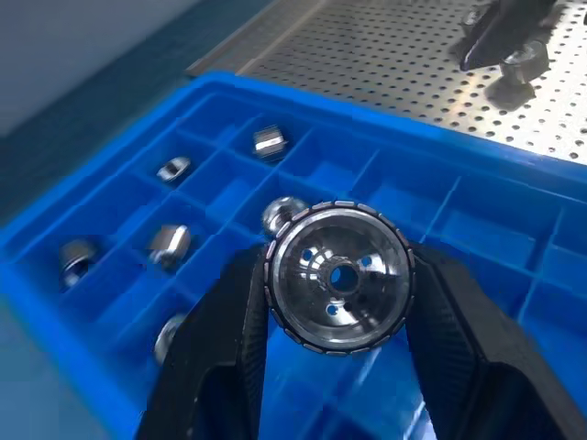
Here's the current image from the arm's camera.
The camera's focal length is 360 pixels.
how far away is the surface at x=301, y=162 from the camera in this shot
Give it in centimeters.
26.3
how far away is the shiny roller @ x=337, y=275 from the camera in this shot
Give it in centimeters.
9.4
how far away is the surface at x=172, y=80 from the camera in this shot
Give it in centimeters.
45.8
